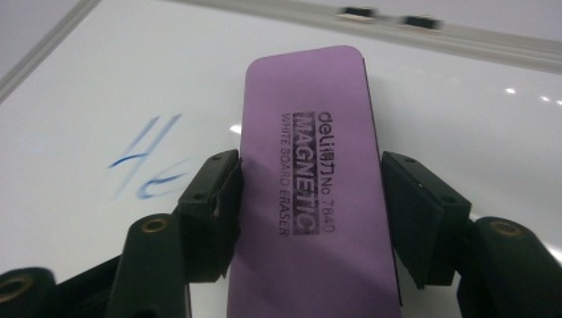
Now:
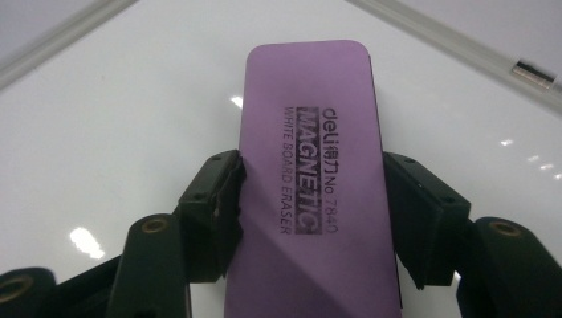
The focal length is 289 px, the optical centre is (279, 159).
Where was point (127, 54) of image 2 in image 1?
[36, 107]
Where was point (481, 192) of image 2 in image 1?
hidden
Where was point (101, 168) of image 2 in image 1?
[19, 202]
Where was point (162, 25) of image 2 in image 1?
[61, 76]
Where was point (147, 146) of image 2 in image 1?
[54, 173]
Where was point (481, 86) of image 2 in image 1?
[320, 38]
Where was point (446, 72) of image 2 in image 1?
[289, 37]
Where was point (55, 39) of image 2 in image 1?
out of view
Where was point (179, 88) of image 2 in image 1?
[76, 120]
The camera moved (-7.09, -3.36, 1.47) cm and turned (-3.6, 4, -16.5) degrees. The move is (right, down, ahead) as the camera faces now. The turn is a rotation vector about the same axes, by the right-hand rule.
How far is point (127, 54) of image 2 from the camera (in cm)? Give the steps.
Match in image 1: (36, 107)
Lens distortion: small
Corrected for the turn = (36, 107) rotated by (3.6, -4, 16.5) degrees = (24, 8)
Shift in x = 24 - 127 = -103 px
Pixels from centre = 24 - 279 = -255 px
Depth = (focal length * move right - pixels from centre * move ahead) / shift = (289 * (-7.09) - (-255) * 1.47) / (-103) = (-2049.01 - (-374.85)) / (-103) = -1674.16 / (-103) = 16.3 cm
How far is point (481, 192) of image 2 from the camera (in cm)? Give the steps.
Match in image 1: hidden, so can't triangulate
Depth by eye ≈ 12.4 cm
